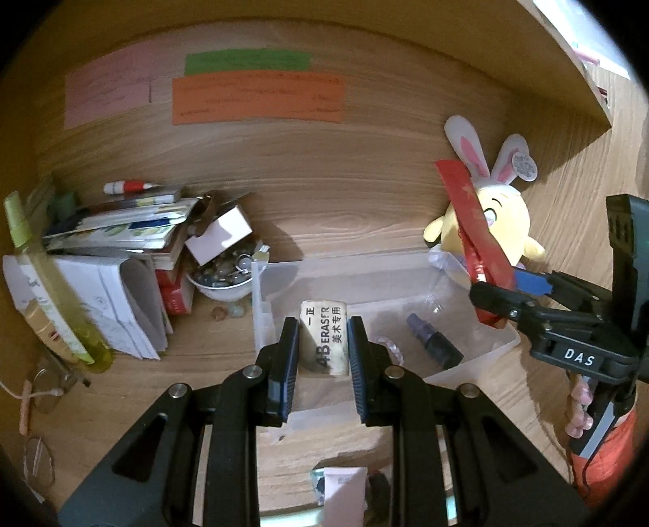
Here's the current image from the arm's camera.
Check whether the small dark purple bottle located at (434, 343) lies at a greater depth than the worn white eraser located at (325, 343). yes
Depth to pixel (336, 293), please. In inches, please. It's about 12.1 in away.
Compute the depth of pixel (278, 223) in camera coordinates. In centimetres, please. 34.9 cm, roughly.
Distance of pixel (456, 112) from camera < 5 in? no
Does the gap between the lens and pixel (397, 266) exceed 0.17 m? yes
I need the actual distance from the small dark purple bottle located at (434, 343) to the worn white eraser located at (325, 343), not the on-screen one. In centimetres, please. Somewhere around 19.6 cm.
